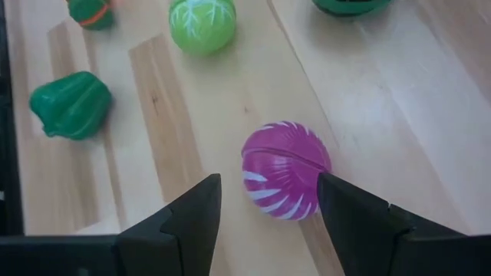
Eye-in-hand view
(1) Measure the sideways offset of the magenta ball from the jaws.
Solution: right by 0.9 cm
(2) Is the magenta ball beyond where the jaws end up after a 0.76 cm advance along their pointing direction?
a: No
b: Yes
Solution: b: Yes
